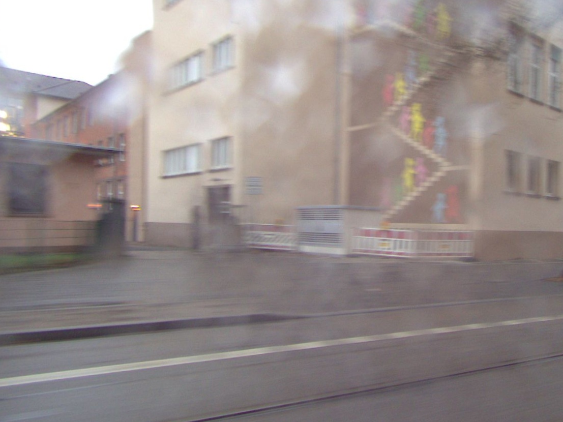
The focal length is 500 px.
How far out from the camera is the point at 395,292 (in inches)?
667

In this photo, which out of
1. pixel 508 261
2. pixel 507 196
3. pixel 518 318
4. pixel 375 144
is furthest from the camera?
pixel 375 144

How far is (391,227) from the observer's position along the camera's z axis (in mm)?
17195

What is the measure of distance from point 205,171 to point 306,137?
4690 mm

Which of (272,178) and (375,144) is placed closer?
(272,178)

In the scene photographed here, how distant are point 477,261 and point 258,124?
10.2 m

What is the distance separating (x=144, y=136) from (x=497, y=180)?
735 inches

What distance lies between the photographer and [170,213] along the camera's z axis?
2546cm

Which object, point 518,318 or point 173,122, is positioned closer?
point 518,318

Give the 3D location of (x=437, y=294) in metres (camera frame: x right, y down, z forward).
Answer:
(5.44, 2.79, 16.89)

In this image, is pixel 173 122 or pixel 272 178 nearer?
pixel 272 178

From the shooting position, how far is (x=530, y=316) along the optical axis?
7641mm

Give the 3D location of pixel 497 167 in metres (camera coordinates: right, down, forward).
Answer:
(8.16, -1.61, 18.19)

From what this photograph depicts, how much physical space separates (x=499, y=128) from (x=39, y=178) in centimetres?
1585

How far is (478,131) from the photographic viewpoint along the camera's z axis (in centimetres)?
1747

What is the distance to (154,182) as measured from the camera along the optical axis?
27.1m

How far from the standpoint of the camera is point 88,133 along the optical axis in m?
55.0

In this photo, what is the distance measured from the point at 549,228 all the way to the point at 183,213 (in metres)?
16.7

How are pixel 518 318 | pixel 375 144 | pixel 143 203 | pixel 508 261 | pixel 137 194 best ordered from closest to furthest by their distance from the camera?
pixel 518 318 → pixel 508 261 → pixel 375 144 → pixel 143 203 → pixel 137 194

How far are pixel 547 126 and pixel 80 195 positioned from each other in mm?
18573

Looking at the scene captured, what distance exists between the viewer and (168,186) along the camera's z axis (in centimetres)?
2578

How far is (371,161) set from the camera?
71.4ft

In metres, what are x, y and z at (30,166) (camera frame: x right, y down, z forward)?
(-7.60, -1.29, 16.35)
